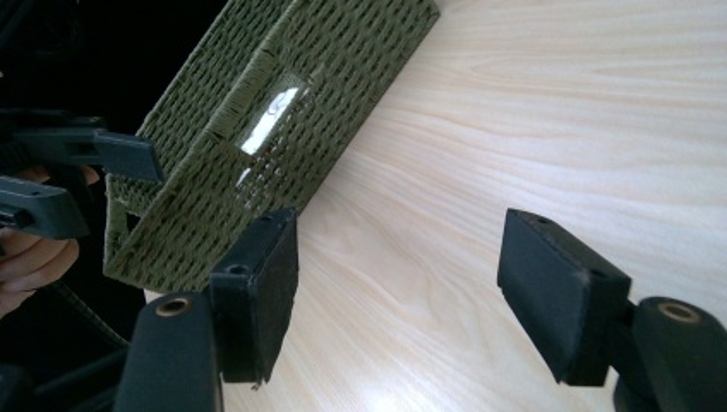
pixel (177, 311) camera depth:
2.6 inches
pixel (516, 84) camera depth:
10.7 inches
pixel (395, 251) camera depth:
10.9 inches
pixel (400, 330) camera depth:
9.6 inches
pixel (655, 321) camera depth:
2.4 inches
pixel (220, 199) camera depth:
12.9 inches
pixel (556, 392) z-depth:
6.8 inches
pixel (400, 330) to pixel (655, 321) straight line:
7.6 inches
